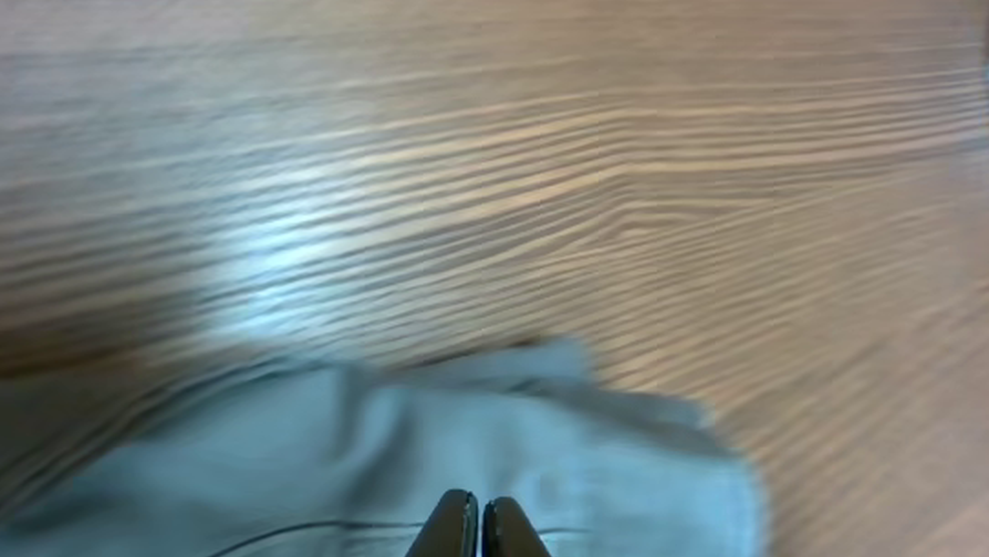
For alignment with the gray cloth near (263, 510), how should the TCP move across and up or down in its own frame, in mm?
left by 58, down by 45
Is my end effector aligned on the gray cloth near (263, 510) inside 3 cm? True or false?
false
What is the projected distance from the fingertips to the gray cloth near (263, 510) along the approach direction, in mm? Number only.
47
